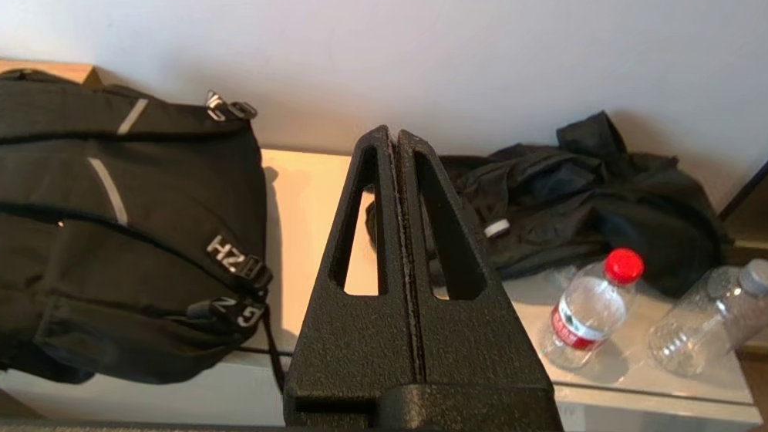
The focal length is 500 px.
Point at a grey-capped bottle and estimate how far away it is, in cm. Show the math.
Position in the image: (713, 315)
Opposite edges: (693, 286), (740, 346)
Size in pixels = sqrt((740 - 693)^2 + (346 - 286)^2) = 76 px
Actual size ≈ 8.1 cm
Distance = focal length * actual size / size in pixels = 500 * 8.1 / 76 = 53.3 cm
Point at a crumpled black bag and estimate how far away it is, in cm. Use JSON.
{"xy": [598, 201], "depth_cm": 61.6}
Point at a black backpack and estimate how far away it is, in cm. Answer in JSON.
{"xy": [51, 216], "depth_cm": 46.6}
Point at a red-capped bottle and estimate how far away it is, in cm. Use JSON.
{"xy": [591, 312], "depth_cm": 52.5}
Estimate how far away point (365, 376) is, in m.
0.07
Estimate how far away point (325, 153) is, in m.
0.85
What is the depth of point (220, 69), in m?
0.74
